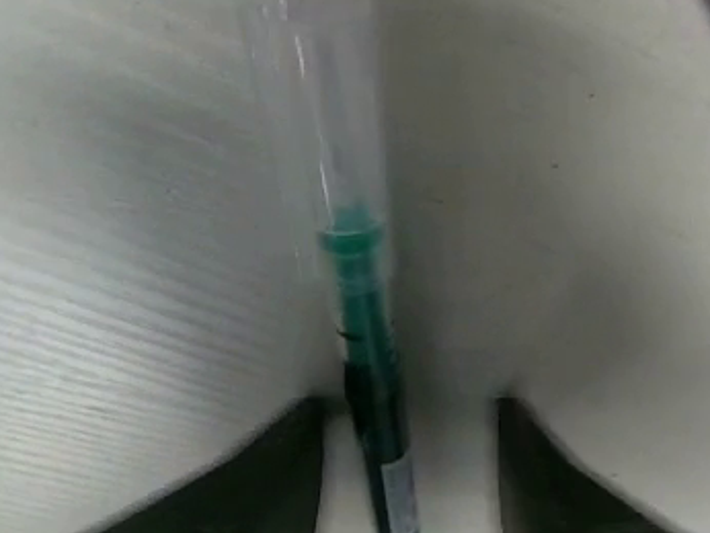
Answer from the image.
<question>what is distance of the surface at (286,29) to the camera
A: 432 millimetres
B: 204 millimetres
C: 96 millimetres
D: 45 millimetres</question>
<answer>C: 96 millimetres</answer>
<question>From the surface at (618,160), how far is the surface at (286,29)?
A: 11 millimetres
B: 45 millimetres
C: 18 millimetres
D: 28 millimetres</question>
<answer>B: 45 millimetres</answer>
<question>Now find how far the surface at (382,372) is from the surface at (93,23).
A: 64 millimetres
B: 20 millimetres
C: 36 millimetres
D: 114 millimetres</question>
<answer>A: 64 millimetres</answer>
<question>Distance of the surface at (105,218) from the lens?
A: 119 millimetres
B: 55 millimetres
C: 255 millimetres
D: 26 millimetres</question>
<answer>A: 119 millimetres</answer>
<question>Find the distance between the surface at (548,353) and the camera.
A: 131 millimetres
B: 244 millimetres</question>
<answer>A: 131 millimetres</answer>
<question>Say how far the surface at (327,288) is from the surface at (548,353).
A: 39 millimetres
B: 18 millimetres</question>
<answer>A: 39 millimetres</answer>
